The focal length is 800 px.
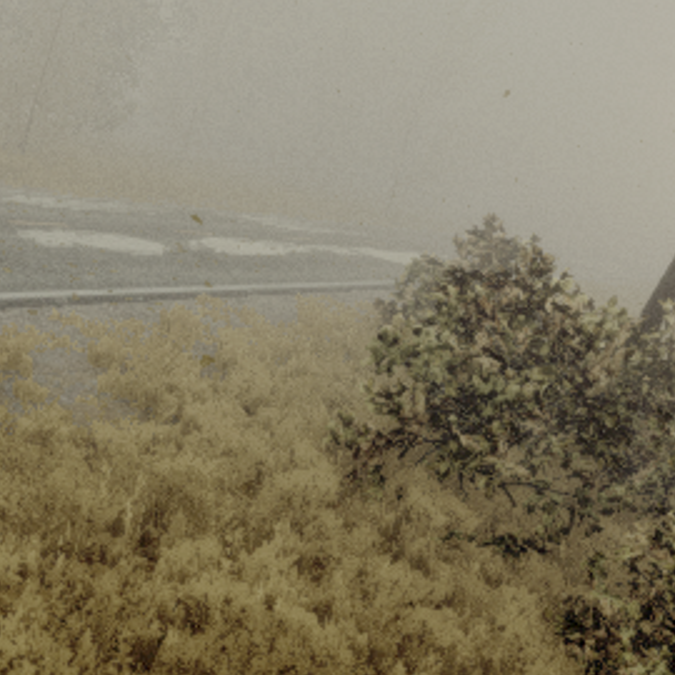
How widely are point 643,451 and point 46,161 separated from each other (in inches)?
855

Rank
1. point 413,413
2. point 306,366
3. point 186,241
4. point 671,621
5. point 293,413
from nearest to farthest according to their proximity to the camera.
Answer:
point 671,621
point 413,413
point 293,413
point 306,366
point 186,241

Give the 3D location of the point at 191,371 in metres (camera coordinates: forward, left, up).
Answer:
(9.91, 1.86, -0.39)

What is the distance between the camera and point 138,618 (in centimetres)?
534

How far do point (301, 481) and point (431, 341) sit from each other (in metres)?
2.05

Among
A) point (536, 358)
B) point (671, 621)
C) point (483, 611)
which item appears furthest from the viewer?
point (536, 358)

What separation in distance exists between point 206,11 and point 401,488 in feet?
108

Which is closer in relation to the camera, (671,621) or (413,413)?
(671,621)

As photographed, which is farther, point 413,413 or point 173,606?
point 413,413

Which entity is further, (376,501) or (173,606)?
(376,501)

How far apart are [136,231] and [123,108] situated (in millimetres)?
18442

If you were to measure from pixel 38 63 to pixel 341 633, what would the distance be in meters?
23.3

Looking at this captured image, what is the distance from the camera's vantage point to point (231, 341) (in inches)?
458

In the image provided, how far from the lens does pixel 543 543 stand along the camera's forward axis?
27.7ft

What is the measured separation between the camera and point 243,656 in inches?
209

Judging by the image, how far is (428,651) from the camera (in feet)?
21.2

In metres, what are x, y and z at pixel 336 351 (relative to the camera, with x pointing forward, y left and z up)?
(12.08, 0.08, -0.16)

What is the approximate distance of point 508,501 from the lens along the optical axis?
9.25 meters

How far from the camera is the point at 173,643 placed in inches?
207

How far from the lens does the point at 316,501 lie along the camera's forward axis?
775 cm
